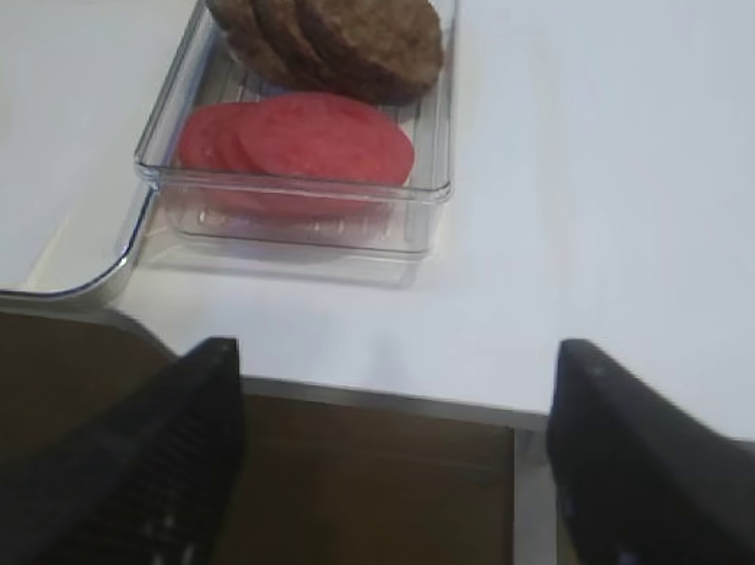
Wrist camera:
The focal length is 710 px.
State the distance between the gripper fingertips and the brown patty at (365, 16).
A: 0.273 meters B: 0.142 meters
A
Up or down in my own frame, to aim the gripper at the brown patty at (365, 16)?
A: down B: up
B
